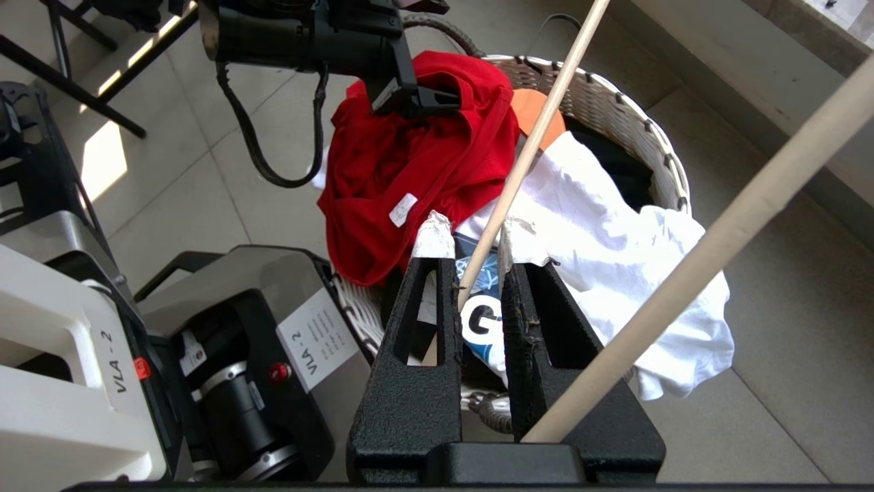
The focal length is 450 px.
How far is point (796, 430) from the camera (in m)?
0.573
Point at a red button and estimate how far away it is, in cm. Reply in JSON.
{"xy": [141, 364], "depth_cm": 45.4}
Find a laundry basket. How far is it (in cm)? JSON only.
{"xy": [596, 103], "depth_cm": 43.8}
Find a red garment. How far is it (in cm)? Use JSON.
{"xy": [438, 158], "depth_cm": 39.1}
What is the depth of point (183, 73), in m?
1.192
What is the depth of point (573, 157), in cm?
40.6
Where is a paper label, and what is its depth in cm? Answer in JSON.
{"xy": [314, 333], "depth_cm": 57.4}
